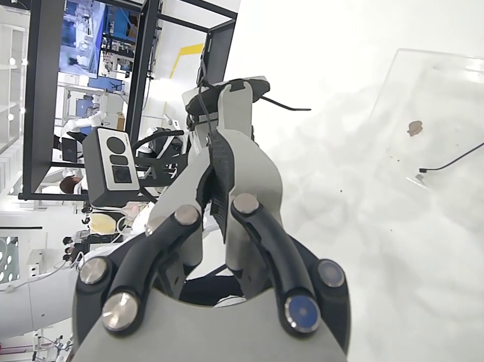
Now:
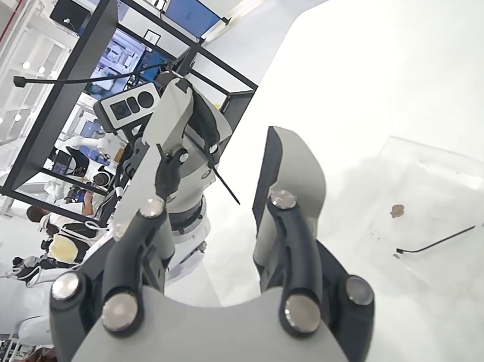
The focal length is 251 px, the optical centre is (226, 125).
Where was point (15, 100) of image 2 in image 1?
[0, 101]
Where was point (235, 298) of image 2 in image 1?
hidden
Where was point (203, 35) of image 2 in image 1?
out of view
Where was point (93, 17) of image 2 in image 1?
out of view
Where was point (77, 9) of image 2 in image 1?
out of view
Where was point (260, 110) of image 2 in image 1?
[246, 45]
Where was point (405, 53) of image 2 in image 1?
out of view
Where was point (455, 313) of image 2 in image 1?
out of view
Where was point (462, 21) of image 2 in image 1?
out of view
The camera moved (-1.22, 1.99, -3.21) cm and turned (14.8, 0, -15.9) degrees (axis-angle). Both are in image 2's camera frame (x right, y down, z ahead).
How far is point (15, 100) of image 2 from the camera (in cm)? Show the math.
Match in image 1: (0, 101)
Lens distortion: too large to triangulate
Depth ≈ 425.3 cm
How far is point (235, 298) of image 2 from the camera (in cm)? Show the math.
Match in image 1: hidden, so can't triangulate
Depth ≈ 35.4 cm
